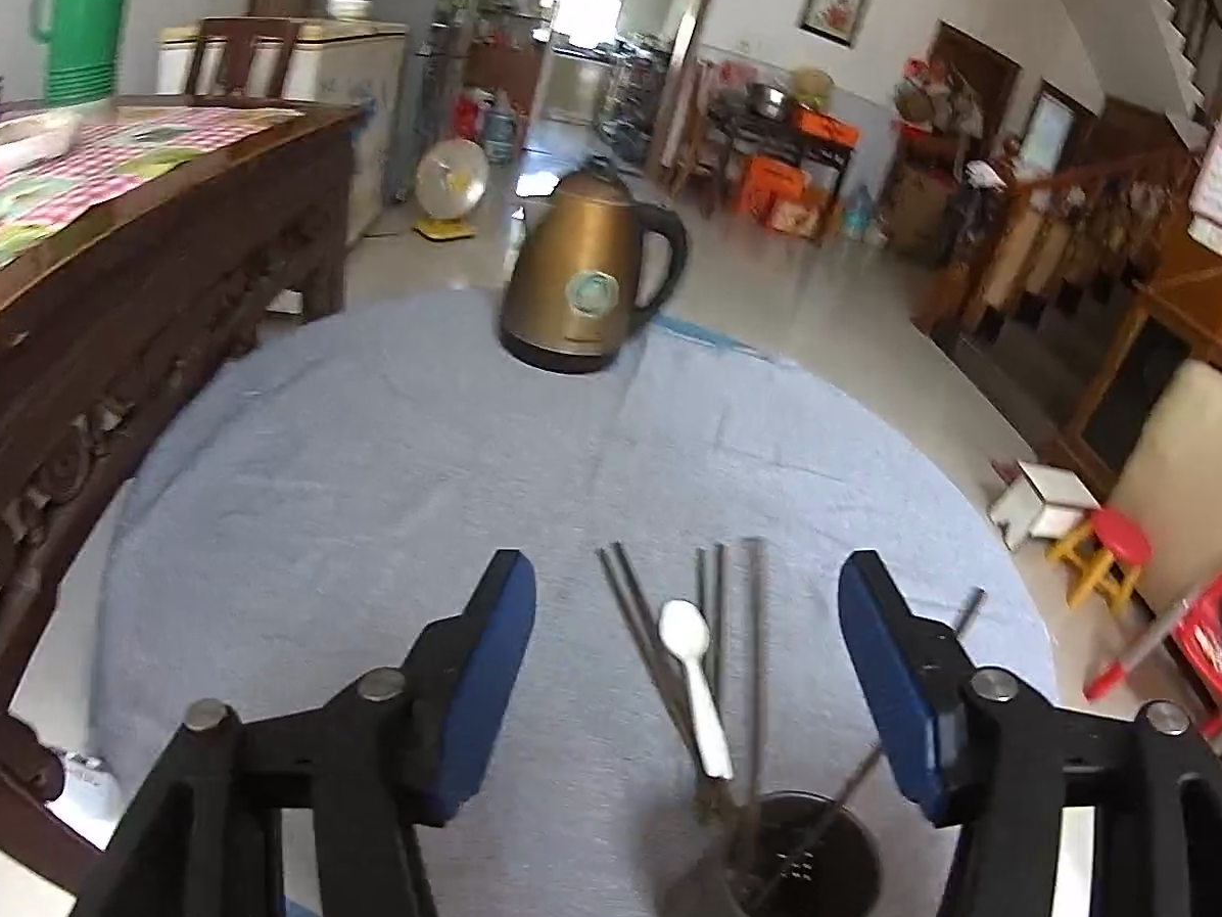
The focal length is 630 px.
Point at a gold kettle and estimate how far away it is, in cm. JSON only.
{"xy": [586, 268], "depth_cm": 65.5}
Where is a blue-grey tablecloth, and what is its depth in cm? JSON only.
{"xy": [356, 500], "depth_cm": 44.6}
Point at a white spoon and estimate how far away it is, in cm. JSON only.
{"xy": [699, 687], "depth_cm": 39.8}
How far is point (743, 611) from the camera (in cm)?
47.3
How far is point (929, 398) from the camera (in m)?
2.544
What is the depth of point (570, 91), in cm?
439.6
